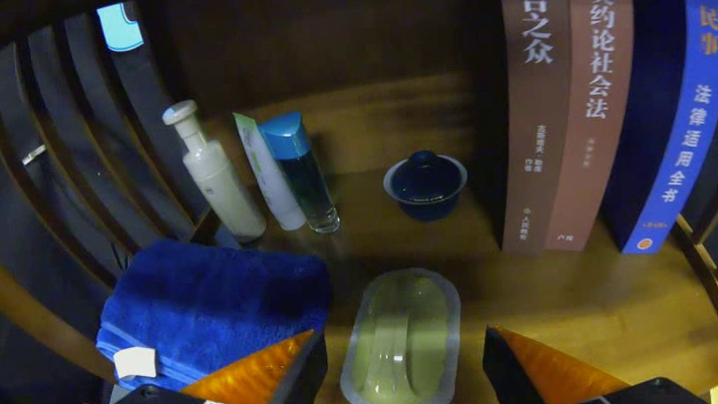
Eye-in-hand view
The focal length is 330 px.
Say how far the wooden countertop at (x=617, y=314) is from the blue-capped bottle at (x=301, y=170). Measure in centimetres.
29.3
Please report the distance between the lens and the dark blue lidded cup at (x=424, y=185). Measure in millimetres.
285
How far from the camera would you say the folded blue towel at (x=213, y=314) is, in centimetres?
20.3
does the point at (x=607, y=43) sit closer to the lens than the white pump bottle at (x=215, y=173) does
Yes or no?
yes
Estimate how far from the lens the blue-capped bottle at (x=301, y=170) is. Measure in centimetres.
28.0
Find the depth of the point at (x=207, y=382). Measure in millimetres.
89
